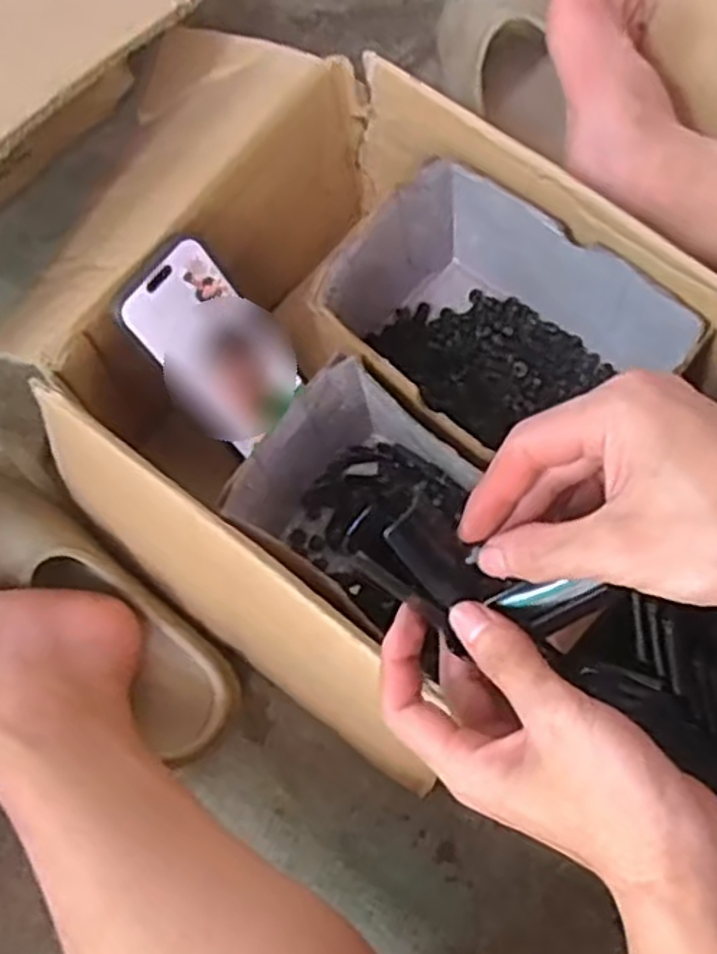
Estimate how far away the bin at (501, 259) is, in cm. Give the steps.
Opposite edges: (416, 173), (684, 369)
Real span across the view ≈ 21.8 cm
Span in pixels = √((684 − 416)² + (369 − 173)²) = 332 px
Focal length ≈ 860 px
Distance from the camera = focal length × real span / span in pixels = 860 × 21.8 / 332 = 56.5 cm
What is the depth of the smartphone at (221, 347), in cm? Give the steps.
Opposite edges: (142, 275), (280, 416)
Real span across the view ≈ 12.4 cm
Span in pixels = √((280 − 142)² + (416 − 275)²) = 197 px
Distance from the camera = focal length × real span / span in pixels = 860 × 12.4 / 197 = 54.1 cm
